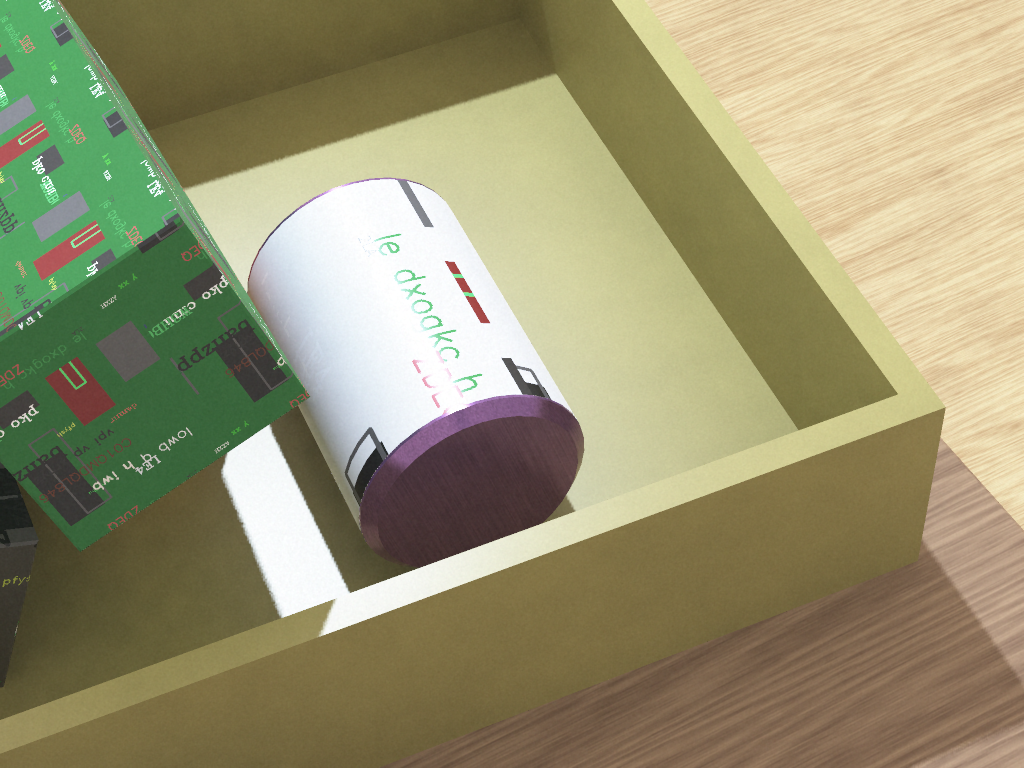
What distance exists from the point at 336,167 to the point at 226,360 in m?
0.25

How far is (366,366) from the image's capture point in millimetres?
701

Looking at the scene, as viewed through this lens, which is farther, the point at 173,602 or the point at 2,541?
the point at 173,602

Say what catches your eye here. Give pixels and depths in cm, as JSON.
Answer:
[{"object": "can", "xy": [414, 372], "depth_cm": 69.2}]

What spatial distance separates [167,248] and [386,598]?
0.385 feet

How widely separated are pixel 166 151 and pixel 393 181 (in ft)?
0.48

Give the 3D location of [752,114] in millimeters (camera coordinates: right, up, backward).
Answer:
(202, 226, -1956)

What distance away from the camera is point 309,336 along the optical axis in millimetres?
721

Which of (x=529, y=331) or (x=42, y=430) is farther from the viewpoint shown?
(x=529, y=331)

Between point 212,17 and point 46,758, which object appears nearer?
point 46,758

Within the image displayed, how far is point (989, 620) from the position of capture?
72.1 centimetres

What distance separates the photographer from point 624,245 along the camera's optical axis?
2.709 feet

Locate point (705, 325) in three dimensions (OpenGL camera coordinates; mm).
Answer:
(66, 20, -800)

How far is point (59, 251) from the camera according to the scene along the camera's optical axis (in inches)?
23.69

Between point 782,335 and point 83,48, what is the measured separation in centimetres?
23.9

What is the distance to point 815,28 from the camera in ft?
6.65

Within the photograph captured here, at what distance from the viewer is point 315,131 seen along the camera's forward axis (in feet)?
2.85

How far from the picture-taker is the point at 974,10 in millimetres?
2037
